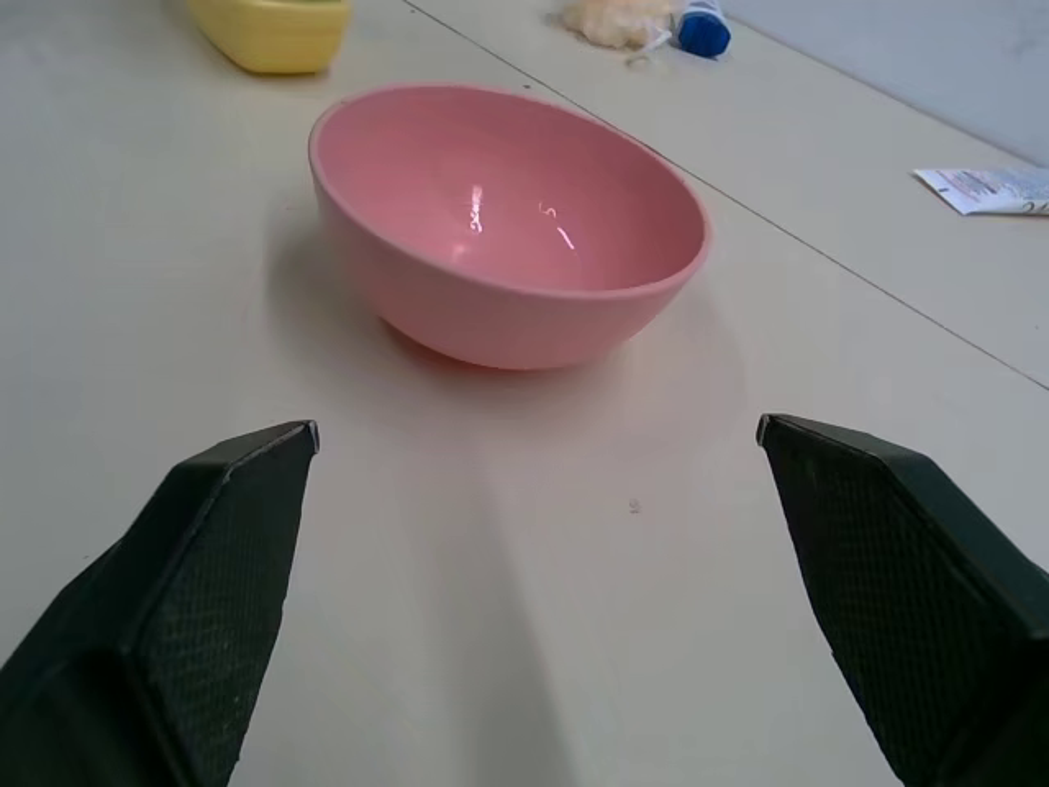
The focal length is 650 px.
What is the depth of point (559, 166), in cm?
27.0
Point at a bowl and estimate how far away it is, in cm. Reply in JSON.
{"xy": [508, 220], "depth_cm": 27.1}
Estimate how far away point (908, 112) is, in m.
0.63
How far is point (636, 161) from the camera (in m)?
0.26
